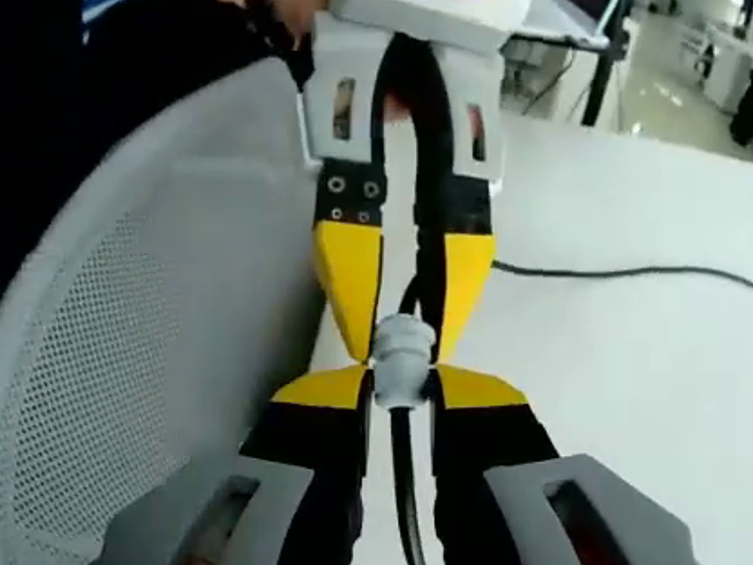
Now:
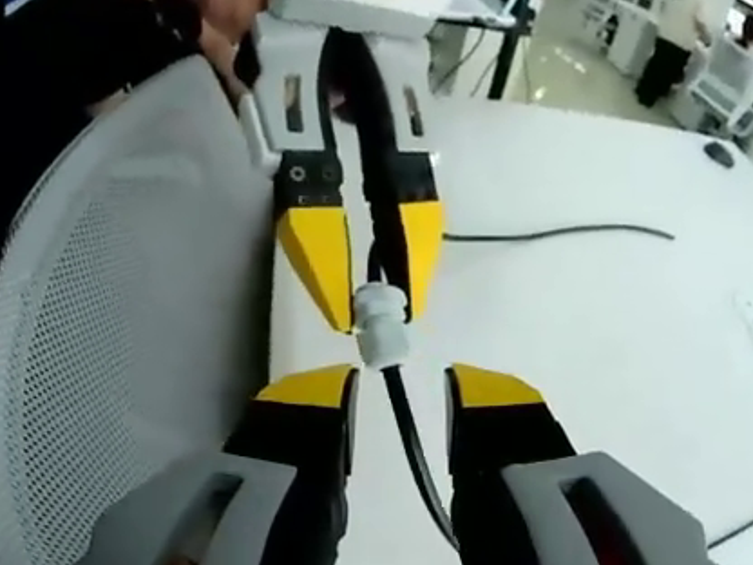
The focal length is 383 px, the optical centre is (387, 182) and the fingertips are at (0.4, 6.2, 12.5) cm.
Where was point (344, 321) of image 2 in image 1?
[362, 349]
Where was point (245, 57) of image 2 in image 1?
[302, 57]
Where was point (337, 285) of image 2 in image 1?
[361, 310]
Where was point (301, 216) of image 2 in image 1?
[332, 231]
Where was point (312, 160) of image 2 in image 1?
[355, 172]
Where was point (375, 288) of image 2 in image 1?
[402, 321]
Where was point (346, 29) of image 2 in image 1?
[412, 36]
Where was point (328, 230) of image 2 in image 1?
[360, 250]
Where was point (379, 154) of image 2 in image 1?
[435, 175]
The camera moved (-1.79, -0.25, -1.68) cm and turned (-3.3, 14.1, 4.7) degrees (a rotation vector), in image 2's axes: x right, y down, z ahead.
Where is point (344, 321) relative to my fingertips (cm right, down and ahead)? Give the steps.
Same point in image 1: (362, 349)
Lens distortion: small
Corrected for the turn = (362, 349) rotated by (3.3, -14.1, -4.7) degrees = (279, 335)
Parallax in x = 279 - 344 = -65 px
Pixels from centre = 279 - 387 = -108 px
Depth = (focal length · move right - pixels from centre · move ahead) / parallax = (383 · (-1.79) - (-108) · (-1.68)) / (-65) = (-685.57 - 181.44) / (-65) = -867.01 / (-65) = 13.3 cm
Right of the camera ≈ -1.5 cm
Down from the camera ≈ 5.1 cm
Offset = (right, down, depth) - fingertips = (-1.5, 5.1, 13.3) - (0.4, 6.2, 12.5) = (-1.9, -1.1, 0.8) cm
Is that point where the fingertips would close? maybe
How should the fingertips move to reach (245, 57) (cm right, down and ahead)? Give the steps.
Same point in image 1: (302, 57)
Lens distortion: too large to triangulate
Estimated depth ≈ 15.7 cm
Right of the camera ≈ -6.4 cm
Down from the camera ≈ -5.6 cm
Offset = (right, down, depth) - fingertips = (-6.4, -5.6, 15.7) - (0.4, 6.2, 12.5) = (-6.8, -11.8, 3.2) cm
Is that point where the fingertips would close? no
